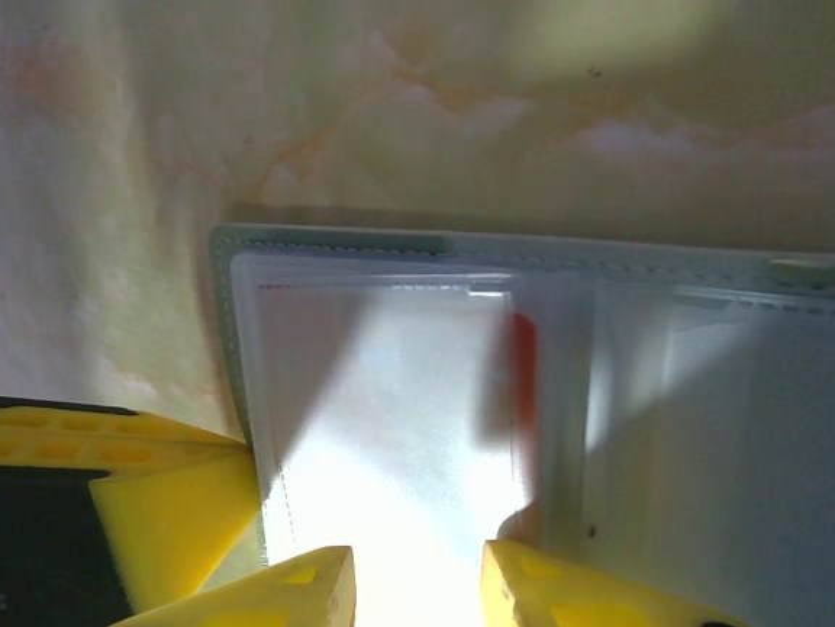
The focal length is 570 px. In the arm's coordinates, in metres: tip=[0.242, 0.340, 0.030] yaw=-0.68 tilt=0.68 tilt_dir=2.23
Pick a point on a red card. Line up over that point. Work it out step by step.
Red card: at (522, 380)
Going straight down, the gripper lands at: (453, 541)
Offset right in the picture ≈ 0.012 m
Offset up in the picture ≈ 0.033 m
Picture right, in the arm's axes = (cos(yaw), sin(yaw)) = (cos(-0.68), sin(-0.68)) = (0.778, -0.629)
Picture up, in the arm's axes = (-sin(yaw), cos(yaw)) = (0.629, 0.778)
Move = offset right * picture right + offset up * picture up = 0.012 * (0.778, -0.629) + 0.033 * (0.629, 0.778) = (0.030, 0.018) m
Target = tip + move = (0.242, 0.340) + (0.030, 0.018) = (0.272, 0.358) m
Length of the move = sqrt(0.030^2 + 0.018^2) = 0.035 m
Lined up before the move (within 0.02 m)? 0.035 >= 0.02, so no
